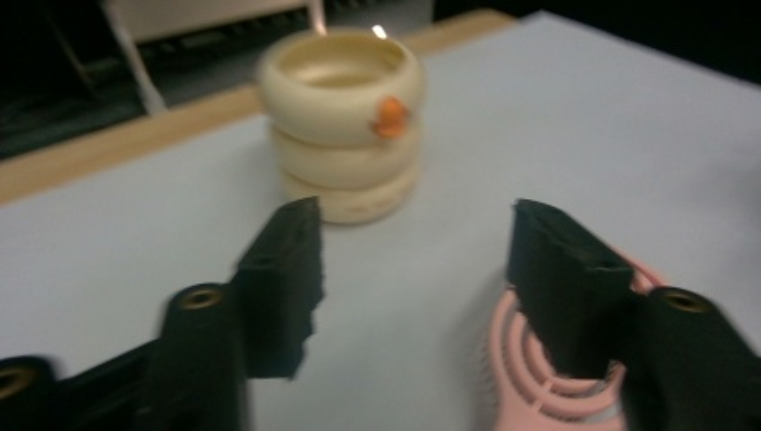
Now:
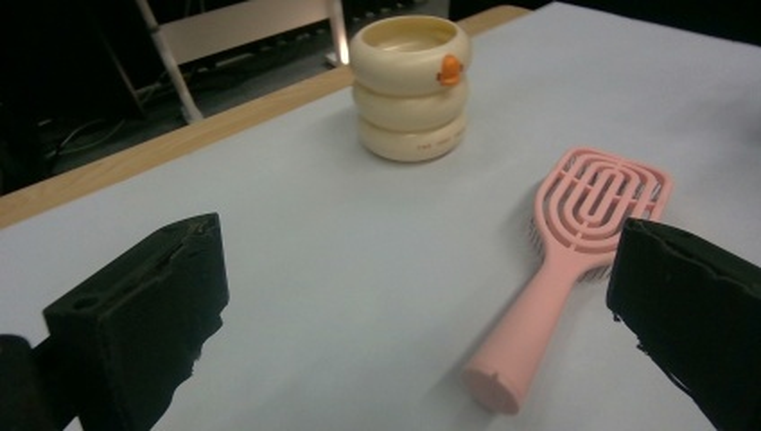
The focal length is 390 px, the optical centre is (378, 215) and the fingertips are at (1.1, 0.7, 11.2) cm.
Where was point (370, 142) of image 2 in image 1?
[290, 194]
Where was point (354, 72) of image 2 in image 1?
[265, 110]
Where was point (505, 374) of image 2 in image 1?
out of view
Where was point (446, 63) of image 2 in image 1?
[384, 109]
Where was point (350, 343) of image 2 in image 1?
out of view
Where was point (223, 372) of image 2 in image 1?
out of view
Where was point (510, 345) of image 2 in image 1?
out of view
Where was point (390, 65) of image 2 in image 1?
[307, 108]
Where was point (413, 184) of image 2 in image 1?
[340, 257]
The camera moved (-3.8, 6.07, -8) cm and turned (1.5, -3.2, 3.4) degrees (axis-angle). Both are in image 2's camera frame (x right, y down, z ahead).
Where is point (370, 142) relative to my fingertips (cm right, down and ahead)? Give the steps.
Same point in image 1: (290, 194)
Lens distortion: small
With the camera's turn undone = (290, 194) rotated by (-1.5, 3.2, -3.4) degrees = (312, 209)
Disparity in y = 209 - 142 = 67 px
Pixels from centre = 209 - 215 = -6 px
Depth = (focal length * move down - pixels from centre * move ahead) / disparity = (390 * 6.07 - (-6) * (-8)) / 67 = (2367.3 - 48) / 67 = 2319.3 / 67 = 34.6 cm
Right of the camera = (x - centre x) * depth / focal length = (370 - 378) * 34.6 / 390 = -0.7 cm
Down from the camera = (y - centre y) * depth / focal length = (142 - 215) * 34.6 / 390 = -6.5 cm
From the fingertips = (right, down, depth) - fingertips = (-0.7, -6.5, 34.6) - (1.1, 0.7, 11.2) = (-1.8, -7.2, 23.4) cm
Between the fingers? no
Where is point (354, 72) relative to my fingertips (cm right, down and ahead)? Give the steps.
Same point in image 1: (265, 110)
Lens distortion: small
With the camera's turn undone = (265, 110) rotated by (-1.5, 3.2, -3.4) degrees = (283, 128)
Disparity in x = 283 - 354 = -71 px
Pixels from centre = 283 - 378 = -95 px
Depth = (focal length * move right - pixels from centre * move ahead) / disparity = (390 * (-3.8) - (-95) * (-8)) / (-71) = (-1482 - 760) / (-71) = -2242 / (-71) = 31.6 cm
Right of the camera = (x - centre x) * depth / focal length = (354 - 378) * 31.6 / 390 = -1.9 cm
Down from the camera = (y - centre y) * depth / focal length = (72 - 215) * 31.6 / 390 = -11.6 cm
From the fingertips = (right, down, depth) - fingertips = (-1.9, -11.6, 31.6) - (1.1, 0.7, 11.2) = (-3.0, -12.3, 20.4) cm
Between the fingers? no
